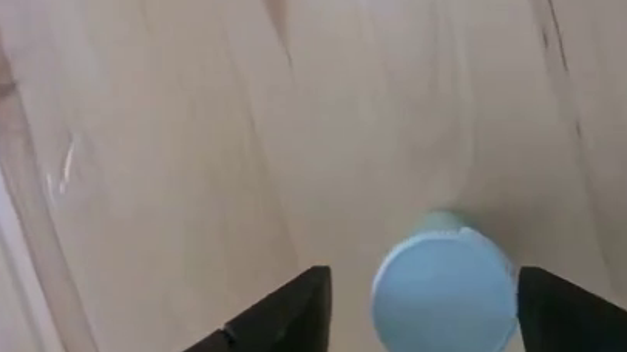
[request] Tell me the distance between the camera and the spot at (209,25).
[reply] 162 millimetres.
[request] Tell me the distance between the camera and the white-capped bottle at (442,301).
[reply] 91 millimetres.
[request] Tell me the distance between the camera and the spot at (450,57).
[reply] 145 millimetres.
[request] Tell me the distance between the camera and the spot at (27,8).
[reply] 177 millimetres.
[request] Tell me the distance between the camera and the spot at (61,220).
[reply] 175 millimetres.
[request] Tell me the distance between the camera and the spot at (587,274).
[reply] 136 millimetres.
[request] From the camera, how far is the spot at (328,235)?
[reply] 154 millimetres.
